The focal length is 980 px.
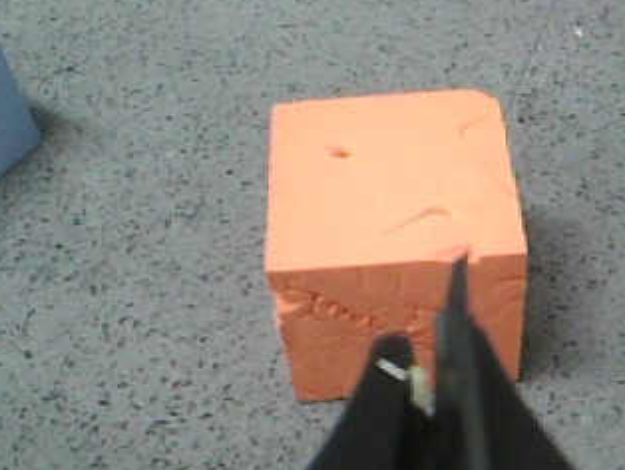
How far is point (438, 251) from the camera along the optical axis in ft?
0.76

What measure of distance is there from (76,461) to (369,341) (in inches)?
3.35

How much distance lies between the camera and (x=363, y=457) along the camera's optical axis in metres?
0.09

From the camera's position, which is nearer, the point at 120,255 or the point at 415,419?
the point at 415,419

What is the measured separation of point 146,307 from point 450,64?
0.14 m

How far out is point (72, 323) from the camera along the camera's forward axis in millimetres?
307

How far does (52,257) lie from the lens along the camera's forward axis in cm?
32.3

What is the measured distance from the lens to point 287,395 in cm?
28.2

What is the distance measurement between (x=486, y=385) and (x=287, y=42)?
0.981ft

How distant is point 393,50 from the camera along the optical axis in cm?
37.2

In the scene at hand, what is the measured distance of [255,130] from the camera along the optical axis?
0.35 metres

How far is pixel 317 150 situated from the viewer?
0.847ft

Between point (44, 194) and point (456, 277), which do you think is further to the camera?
point (44, 194)

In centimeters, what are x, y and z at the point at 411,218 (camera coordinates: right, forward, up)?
(2.4, 24.0, 0.4)

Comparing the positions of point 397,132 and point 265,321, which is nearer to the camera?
point 397,132

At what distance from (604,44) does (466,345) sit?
0.29 m

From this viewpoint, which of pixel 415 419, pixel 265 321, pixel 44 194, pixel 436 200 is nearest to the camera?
pixel 415 419

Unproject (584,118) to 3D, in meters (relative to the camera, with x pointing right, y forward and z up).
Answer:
(0.096, 0.338, 0.041)

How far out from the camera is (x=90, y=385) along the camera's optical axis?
29.2 cm

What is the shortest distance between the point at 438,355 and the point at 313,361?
157mm

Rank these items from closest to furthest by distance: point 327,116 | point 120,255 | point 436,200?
point 436,200, point 327,116, point 120,255

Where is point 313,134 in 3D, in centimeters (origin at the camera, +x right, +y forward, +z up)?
(0.0, 26.2, 2.7)

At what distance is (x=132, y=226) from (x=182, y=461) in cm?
8.7
